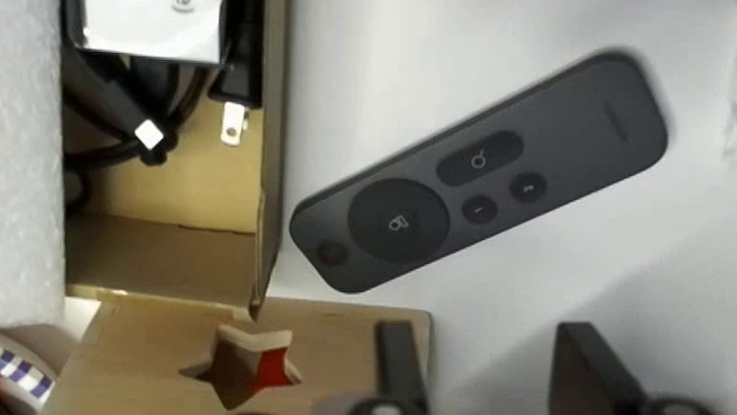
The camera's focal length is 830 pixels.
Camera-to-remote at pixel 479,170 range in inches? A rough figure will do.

12

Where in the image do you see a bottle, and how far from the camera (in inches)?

not found

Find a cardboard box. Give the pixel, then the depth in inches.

163,256, 13 inches

